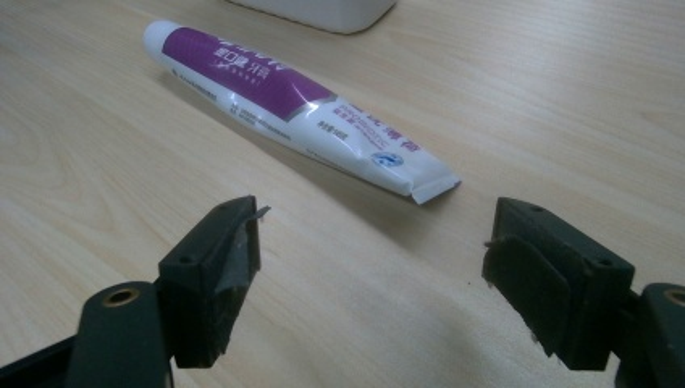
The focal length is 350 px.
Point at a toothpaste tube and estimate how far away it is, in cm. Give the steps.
Pixel: (275, 101)
Endpoints: (282, 143), (314, 83)
Apparent span = √((314 − 282)² + (143 − 83)²) = 68 px
Actual span ≈ 3.2 cm
Depth = focal length × actual span ÷ apparent span = 350 × 3.2 ÷ 68 = 16.5 cm
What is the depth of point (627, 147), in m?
0.163
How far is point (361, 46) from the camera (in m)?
0.225
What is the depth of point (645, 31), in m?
0.208
